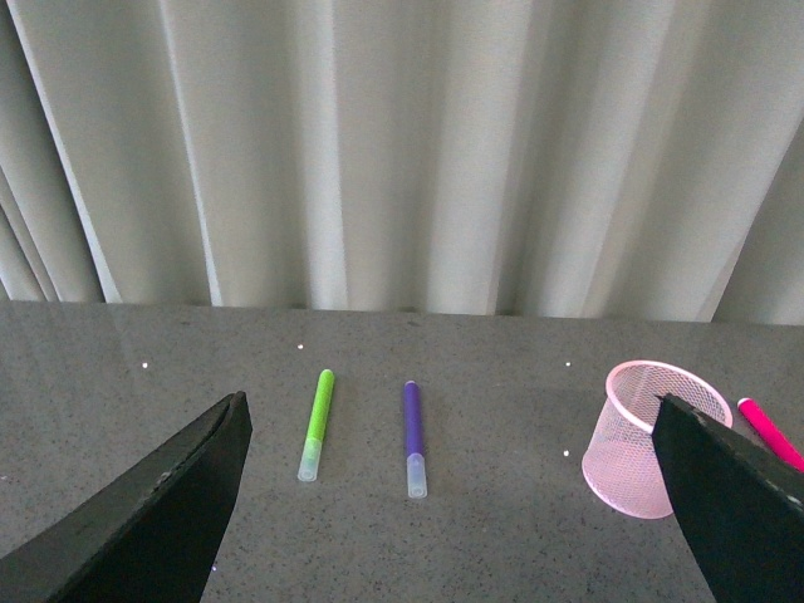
Fingertips: closer than 20 cm to the purple pen at pixel <415, 442>? Write 1 for yes and 0 for no.
Answer:
0
